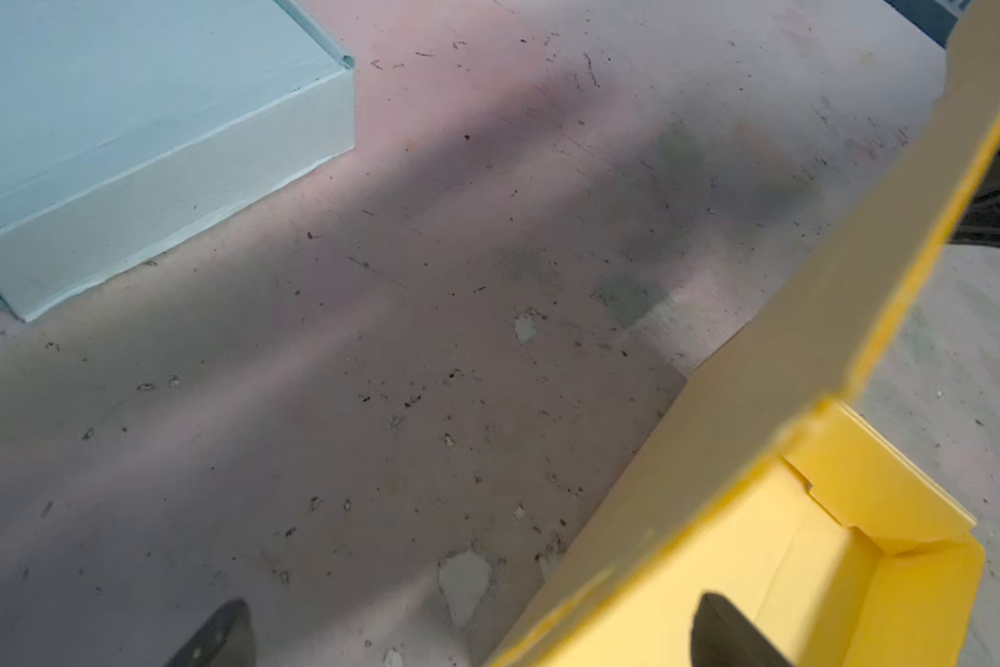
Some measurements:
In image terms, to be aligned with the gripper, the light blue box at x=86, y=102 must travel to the right.
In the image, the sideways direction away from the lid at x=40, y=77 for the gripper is right.
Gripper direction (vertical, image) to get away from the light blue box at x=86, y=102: down.
